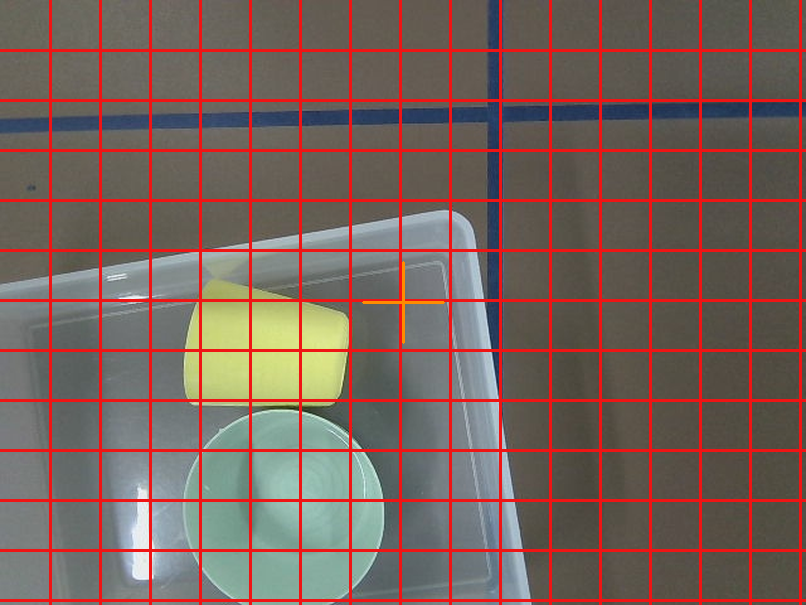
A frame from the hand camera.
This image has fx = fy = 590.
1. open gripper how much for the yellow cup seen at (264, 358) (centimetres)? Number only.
9.1
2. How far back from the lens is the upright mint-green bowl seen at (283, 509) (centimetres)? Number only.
38.5
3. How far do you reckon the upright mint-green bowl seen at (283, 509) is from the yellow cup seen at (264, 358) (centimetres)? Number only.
11.7
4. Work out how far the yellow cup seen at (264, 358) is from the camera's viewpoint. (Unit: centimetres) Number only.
33.2
